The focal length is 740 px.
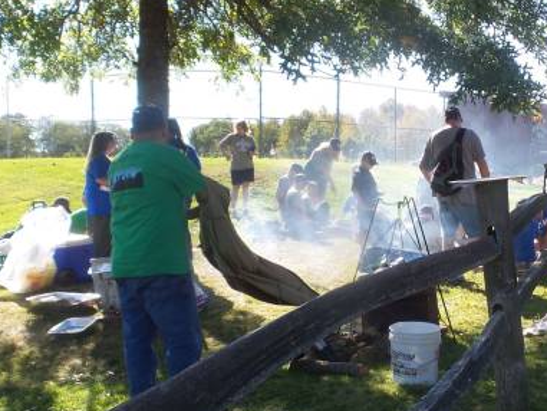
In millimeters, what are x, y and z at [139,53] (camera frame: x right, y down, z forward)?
(-1250, -1436, 7245)

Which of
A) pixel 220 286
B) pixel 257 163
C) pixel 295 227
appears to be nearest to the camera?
pixel 220 286

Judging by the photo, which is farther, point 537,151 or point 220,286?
point 537,151

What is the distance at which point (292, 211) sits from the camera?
41.2ft

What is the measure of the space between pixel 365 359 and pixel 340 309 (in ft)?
9.91

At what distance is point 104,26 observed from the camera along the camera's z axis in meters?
8.68

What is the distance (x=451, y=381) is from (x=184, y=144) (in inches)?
166

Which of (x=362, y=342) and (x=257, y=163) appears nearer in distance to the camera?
(x=362, y=342)

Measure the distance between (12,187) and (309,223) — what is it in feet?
27.4

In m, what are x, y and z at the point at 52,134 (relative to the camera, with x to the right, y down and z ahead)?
(-6.81, -2.21, 24.06)

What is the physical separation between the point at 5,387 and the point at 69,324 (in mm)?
1146

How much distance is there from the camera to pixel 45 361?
5836mm

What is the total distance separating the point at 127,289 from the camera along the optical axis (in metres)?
4.14

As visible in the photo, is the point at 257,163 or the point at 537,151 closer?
the point at 257,163

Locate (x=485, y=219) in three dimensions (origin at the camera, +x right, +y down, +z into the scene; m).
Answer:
(1.05, 0.07, 3.57)

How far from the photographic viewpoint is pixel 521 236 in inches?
312

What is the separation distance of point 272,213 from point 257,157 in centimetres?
518

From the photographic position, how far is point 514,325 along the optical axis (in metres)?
3.49

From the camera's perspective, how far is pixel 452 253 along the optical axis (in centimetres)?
310

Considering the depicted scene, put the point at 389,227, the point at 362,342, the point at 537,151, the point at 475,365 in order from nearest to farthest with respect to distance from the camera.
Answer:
the point at 475,365 → the point at 362,342 → the point at 389,227 → the point at 537,151

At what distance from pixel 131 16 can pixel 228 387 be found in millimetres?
7715

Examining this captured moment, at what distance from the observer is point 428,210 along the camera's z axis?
9228 mm

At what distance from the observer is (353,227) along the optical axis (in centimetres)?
1182
